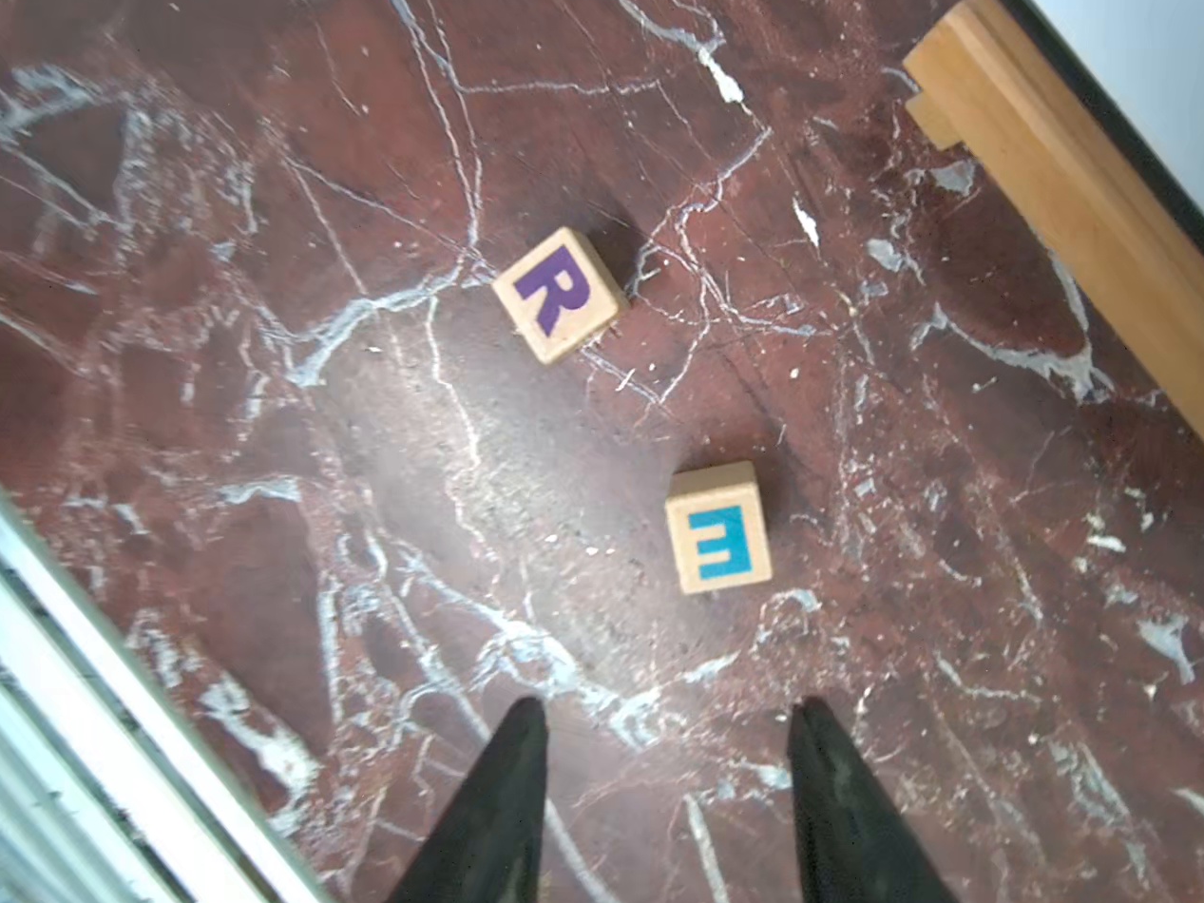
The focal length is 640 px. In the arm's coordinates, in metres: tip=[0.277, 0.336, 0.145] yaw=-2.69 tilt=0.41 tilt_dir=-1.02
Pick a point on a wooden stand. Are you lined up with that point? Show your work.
Wooden stand: pixel (994, 100)
Spot straight below the gripper: (684, 523)
Offset right in the picture ≈ 0.075 m
Offset up in the picture ≈ 0.107 m
Picture right, in the arm's axes = (cos(yaw), sin(yaw)) = (cos(-2.69), sin(-2.69)) = (-0.900, -0.436)
Picture up, in the arm's axes = (-sin(yaw), cos(yaw)) = (0.436, -0.900)
Move = offset right × picture right + offset up × picture up = 0.075 × (-0.900, -0.436) + 0.107 × (0.436, -0.900) = (-0.021, -0.129) m
Target = tip + move = (0.277, 0.336) + (-0.021, -0.129) = (0.256, 0.207) m
Distance to move = √((-0.021)² + (-0.129)²) = 0.131 m
Lined up (within 0.02 m)? 0.131 ≥ 0.02, so no
